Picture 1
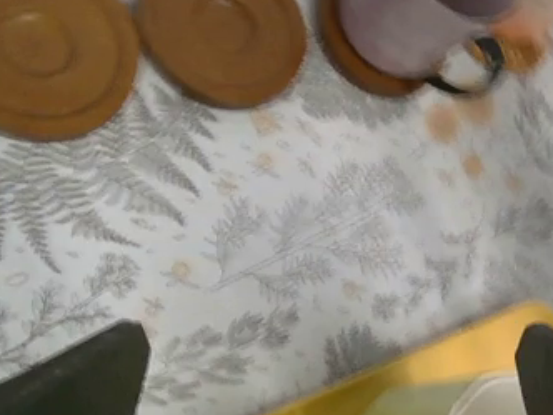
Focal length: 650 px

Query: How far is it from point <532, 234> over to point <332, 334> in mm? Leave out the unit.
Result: 190
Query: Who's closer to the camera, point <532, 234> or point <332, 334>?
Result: point <332, 334>
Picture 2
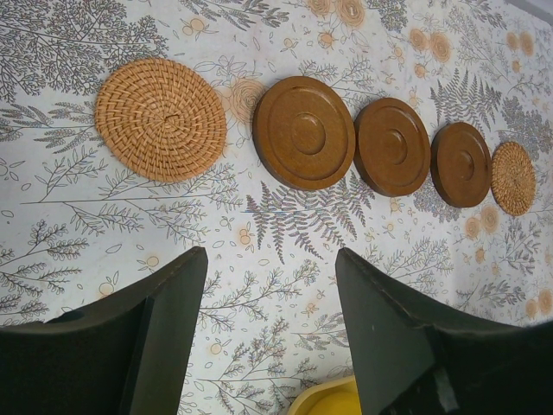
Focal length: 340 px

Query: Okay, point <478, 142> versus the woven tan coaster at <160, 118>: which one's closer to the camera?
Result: woven tan coaster at <160, 118>
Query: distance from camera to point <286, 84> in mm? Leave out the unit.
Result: 308
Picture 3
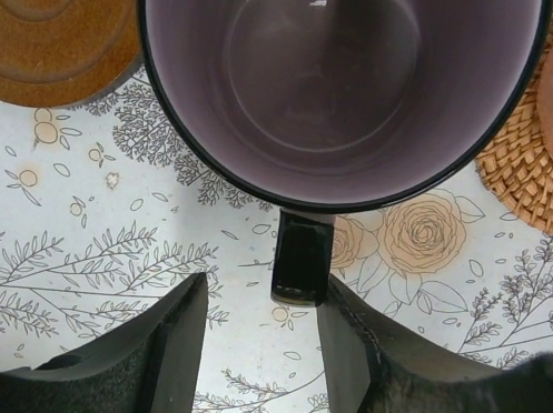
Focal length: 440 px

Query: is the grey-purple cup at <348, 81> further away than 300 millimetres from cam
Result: No
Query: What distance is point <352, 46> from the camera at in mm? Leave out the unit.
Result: 175
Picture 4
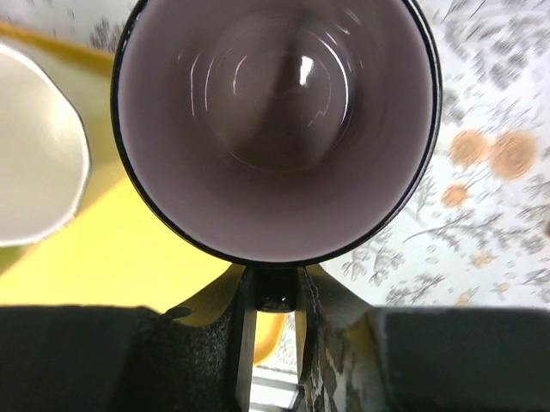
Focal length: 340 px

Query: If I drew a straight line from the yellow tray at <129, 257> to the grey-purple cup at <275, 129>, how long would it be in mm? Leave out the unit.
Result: 172
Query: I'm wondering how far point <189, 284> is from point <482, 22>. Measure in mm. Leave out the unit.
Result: 295
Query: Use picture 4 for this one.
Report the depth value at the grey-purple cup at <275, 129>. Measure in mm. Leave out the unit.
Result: 161
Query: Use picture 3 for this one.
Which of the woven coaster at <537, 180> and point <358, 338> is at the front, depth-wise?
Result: point <358, 338>
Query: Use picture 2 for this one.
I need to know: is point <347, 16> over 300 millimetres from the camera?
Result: Yes
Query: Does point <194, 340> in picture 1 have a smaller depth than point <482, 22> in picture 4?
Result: No
